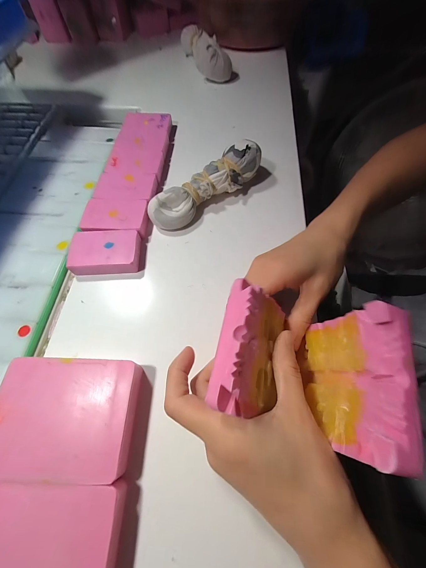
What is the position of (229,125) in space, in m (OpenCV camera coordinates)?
(0.036, -0.343, 0.524)

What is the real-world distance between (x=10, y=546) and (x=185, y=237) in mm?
270

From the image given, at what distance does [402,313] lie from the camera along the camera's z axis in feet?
0.42

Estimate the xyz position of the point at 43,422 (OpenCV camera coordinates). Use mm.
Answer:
(-124, 101, 176)

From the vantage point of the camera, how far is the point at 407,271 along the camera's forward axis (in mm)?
407

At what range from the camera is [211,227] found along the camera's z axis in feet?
0.95

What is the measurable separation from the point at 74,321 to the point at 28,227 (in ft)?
0.44

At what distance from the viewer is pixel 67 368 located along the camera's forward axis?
19.4 centimetres

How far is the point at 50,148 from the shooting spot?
35.1 centimetres

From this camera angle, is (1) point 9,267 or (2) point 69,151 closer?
(1) point 9,267

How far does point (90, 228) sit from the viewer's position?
26.9 centimetres

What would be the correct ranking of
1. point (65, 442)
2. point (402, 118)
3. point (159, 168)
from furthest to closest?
point (402, 118), point (159, 168), point (65, 442)

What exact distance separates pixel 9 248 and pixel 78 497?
251 mm

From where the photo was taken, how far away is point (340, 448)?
0.440 ft

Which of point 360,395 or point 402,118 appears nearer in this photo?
point 360,395

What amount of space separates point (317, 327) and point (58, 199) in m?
0.33

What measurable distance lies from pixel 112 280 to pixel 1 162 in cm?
27.3

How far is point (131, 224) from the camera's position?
0.27 metres

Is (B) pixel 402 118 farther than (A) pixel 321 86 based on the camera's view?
Yes

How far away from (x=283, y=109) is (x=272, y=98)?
3.9 cm

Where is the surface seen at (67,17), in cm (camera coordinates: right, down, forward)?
(-29.4, -53.9, 48.7)

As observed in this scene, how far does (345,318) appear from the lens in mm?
161

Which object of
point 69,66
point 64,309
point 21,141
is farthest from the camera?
point 69,66
